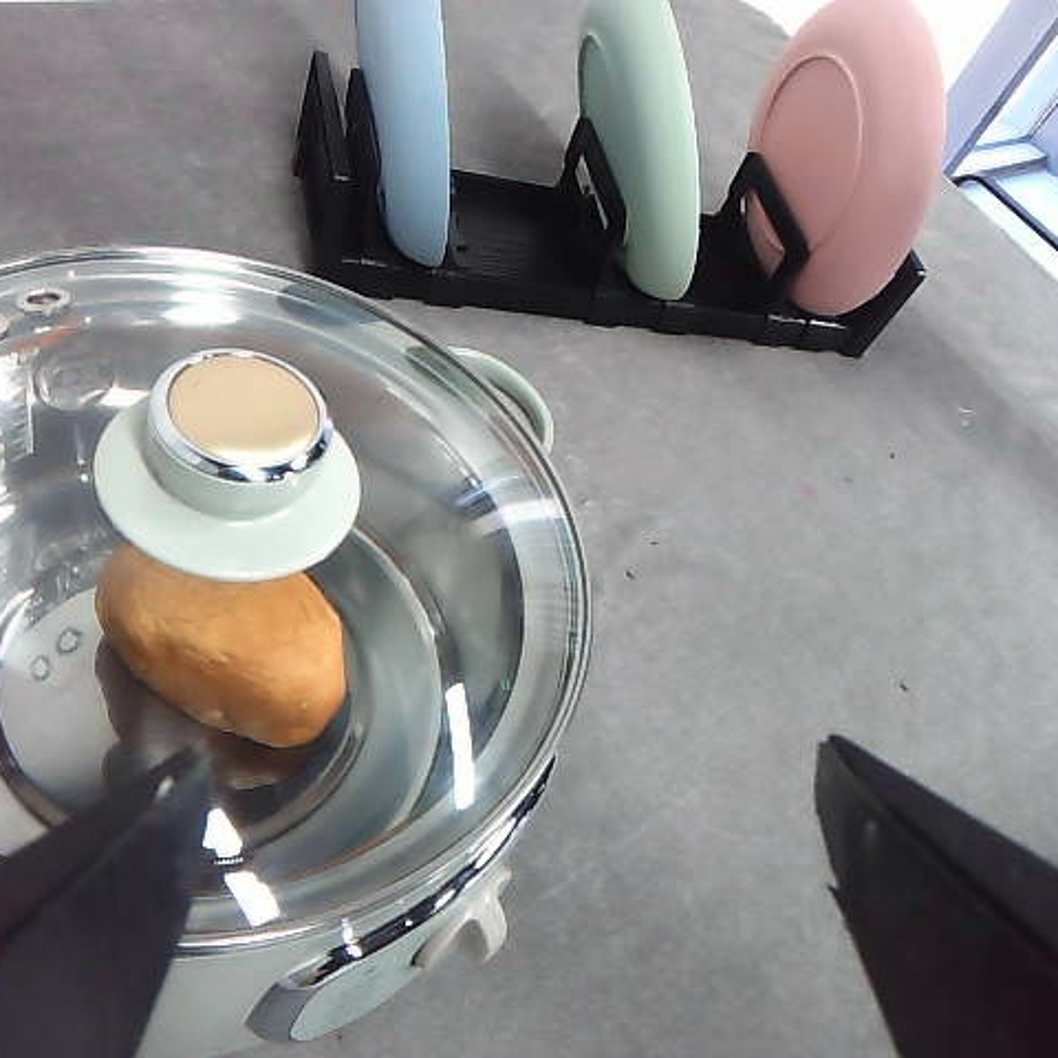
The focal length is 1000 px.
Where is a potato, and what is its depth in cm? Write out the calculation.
Position in the image: (223, 642)
Edges: (104, 632), (344, 668)
Size in pixels = sqrt((344 - 104)^2 + (668 - 632)^2) = 243 px
Physical size ≈ 8.1 cm
Depth = focal length * physical size / size in pixels = 1000 * 8.1 / 243 = 33.3 cm
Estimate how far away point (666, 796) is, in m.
0.47
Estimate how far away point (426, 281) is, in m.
0.61
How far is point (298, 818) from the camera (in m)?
0.37
